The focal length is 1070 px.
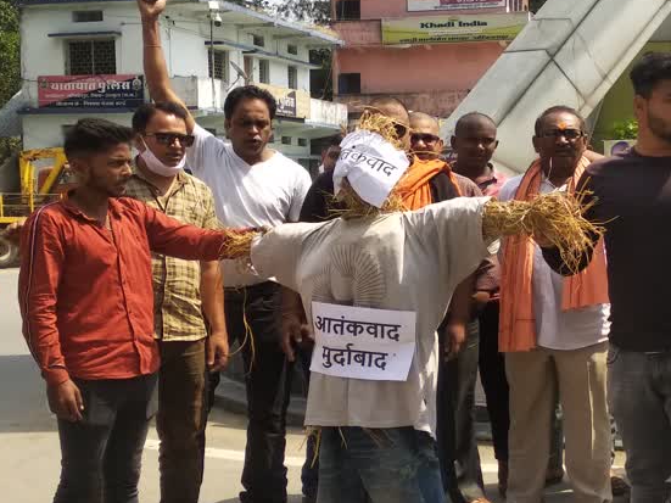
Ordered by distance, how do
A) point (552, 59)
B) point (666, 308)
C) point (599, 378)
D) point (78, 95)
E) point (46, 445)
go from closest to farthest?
point (666, 308) < point (599, 378) < point (46, 445) < point (552, 59) < point (78, 95)

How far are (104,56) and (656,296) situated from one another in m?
36.5

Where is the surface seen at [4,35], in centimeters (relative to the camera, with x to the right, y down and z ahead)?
(-1270, -827, 4180)

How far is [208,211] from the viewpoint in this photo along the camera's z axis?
513 centimetres

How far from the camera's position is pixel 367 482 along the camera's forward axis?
12.1ft

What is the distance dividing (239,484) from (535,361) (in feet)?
6.66

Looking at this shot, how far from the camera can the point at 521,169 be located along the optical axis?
367 inches

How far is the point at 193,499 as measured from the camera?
508 centimetres

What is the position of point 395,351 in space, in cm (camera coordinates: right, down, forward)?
(20, 34, 367)

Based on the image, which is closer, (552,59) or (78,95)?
(552,59)

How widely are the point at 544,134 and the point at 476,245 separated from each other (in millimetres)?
1760

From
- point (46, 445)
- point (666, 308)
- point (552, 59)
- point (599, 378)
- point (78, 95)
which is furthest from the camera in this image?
point (78, 95)

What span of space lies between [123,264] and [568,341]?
2154mm

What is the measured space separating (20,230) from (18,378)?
5917 millimetres

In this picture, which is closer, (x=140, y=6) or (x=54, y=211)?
(x=54, y=211)

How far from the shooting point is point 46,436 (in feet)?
24.8

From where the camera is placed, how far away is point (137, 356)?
14.0 feet

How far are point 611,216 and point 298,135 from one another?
42.9m

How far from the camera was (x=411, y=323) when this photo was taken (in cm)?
366

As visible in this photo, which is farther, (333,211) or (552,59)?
(552,59)

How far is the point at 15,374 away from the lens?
395 inches

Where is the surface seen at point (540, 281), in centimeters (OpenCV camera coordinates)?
(100, 15, 522)

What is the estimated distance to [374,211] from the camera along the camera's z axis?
3764 mm
